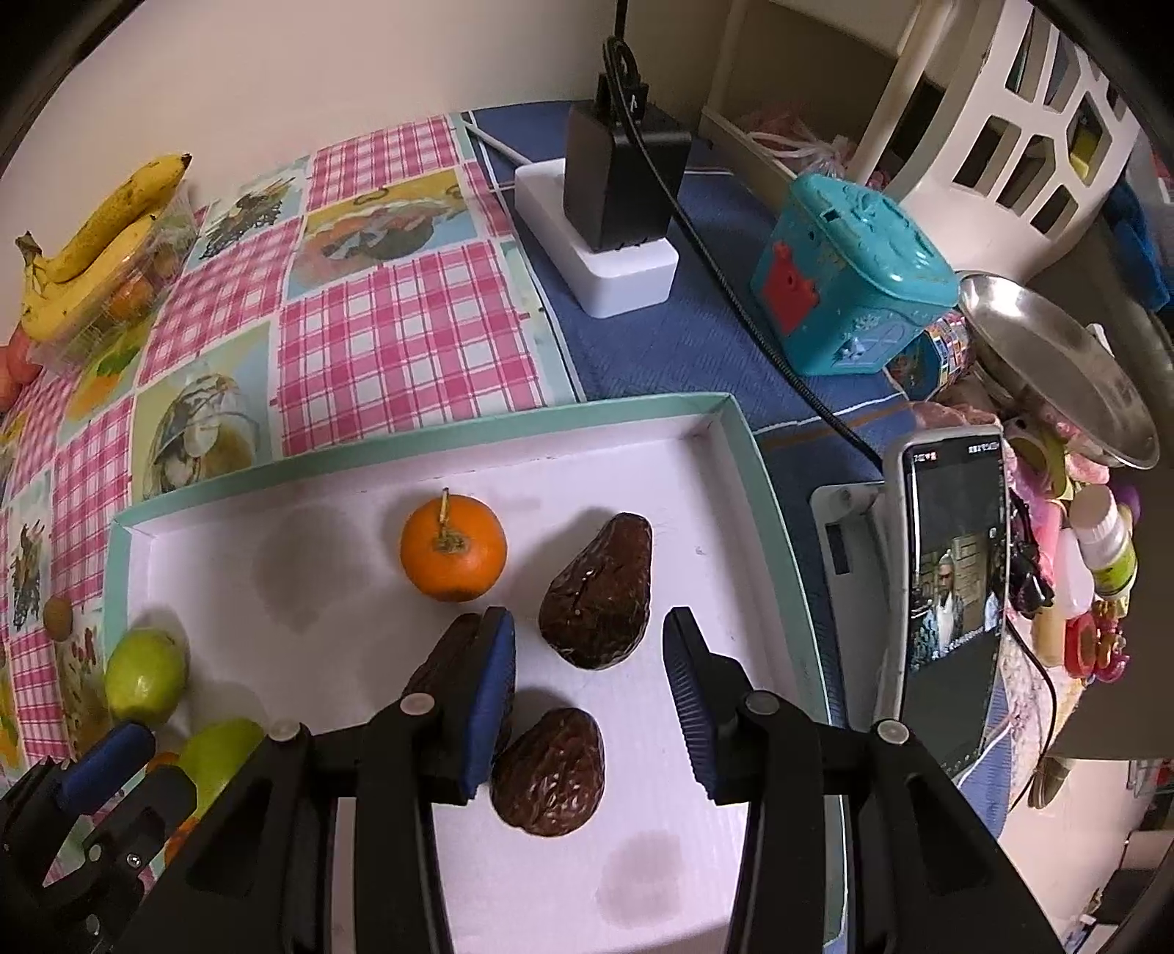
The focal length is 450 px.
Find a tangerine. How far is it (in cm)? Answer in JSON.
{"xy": [450, 541], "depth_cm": 13.0}
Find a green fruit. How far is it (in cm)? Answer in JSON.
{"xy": [234, 746], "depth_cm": 10.5}
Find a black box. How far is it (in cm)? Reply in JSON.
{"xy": [613, 200], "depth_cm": 15.1}
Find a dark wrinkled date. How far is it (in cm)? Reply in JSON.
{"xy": [548, 780], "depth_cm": 11.0}
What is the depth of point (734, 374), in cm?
19.5
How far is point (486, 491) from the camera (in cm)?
16.6
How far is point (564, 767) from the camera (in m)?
0.11
